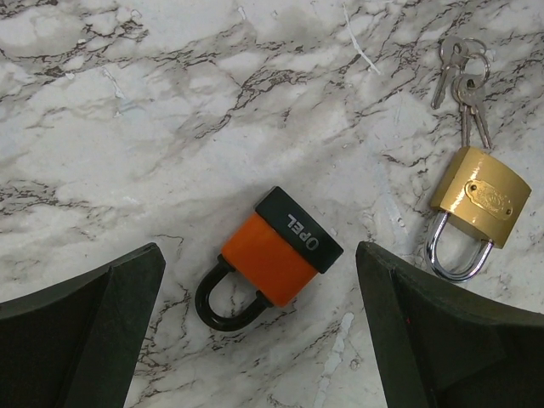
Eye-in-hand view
Which half of the frame is the worse place to drop a tool that must not touch the key located at (454, 48), left or right?
1. left
2. right
Answer: 2
Suppose a pointer is wrongly resting on the key located at (454, 48) instead of the padlock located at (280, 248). To fix it, should it slide left or right in the picture?
1. left
2. right
Answer: 1
If y increases upward from the bottom of the image, is the y of the key located at (454, 48) minus the y of the padlock positive or negative?
1. positive
2. negative
Answer: 1
Rejecting the object shown lower in the frame, which of the key located at (454, 48) or the padlock would be chosen?
1. the key
2. the padlock
Answer: 1
